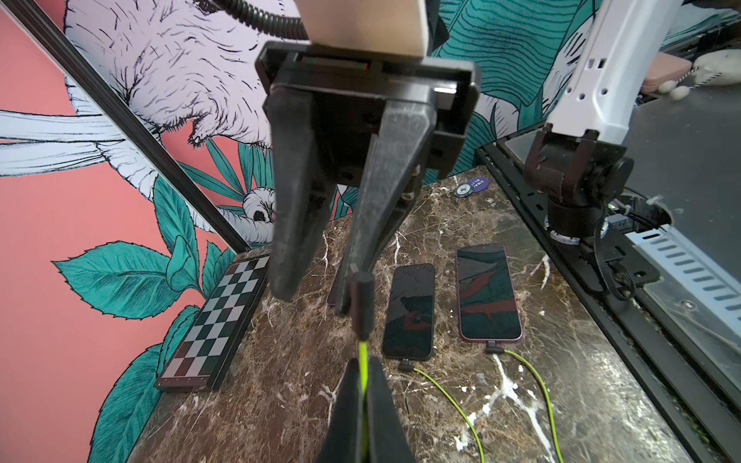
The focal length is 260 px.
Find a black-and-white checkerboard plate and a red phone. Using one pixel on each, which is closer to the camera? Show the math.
Black-and-white checkerboard plate: at (197, 369), depth ~ 46.2 cm
Red phone: at (487, 304), depth ~ 35.2 cm
Comparison: 35.2 < 46.2
Closer: red phone
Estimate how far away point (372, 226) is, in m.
0.095
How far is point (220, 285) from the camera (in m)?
0.634
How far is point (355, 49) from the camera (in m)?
0.112
